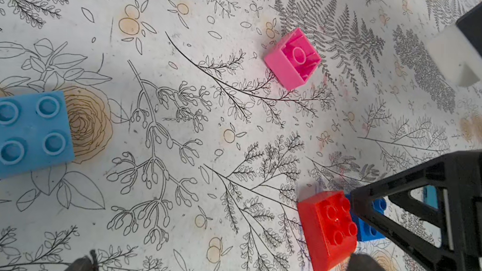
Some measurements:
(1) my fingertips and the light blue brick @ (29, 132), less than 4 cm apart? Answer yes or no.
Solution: No.
